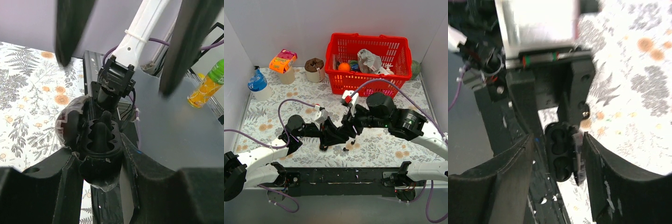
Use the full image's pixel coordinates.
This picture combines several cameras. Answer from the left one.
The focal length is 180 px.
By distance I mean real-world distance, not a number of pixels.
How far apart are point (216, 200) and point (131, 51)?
395 mm

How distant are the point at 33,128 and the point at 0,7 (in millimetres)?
421

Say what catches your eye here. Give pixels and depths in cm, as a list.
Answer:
- glossy black pebble-shaped case (76, 126): 9.1 cm

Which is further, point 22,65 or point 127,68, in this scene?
point 22,65

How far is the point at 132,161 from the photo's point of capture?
0.087 m

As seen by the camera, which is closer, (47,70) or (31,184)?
(31,184)

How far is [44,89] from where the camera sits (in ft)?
1.612

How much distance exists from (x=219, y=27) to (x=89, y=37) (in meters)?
1.567

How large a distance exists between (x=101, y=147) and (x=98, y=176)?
0.050ft

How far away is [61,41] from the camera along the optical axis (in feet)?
0.241

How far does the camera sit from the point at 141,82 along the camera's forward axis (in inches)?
27.46

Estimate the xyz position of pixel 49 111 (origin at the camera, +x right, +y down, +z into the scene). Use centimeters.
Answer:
(-15.4, -0.2, 44.6)

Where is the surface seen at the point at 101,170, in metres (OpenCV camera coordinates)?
(-0.005, 0.029, 0.092)

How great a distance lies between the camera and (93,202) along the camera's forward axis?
335mm

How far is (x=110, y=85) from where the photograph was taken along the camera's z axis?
1.386ft

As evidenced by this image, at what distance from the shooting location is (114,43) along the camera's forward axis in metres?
0.709

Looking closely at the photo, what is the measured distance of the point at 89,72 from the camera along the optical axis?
0.620 m

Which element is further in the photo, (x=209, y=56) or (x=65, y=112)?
(x=209, y=56)
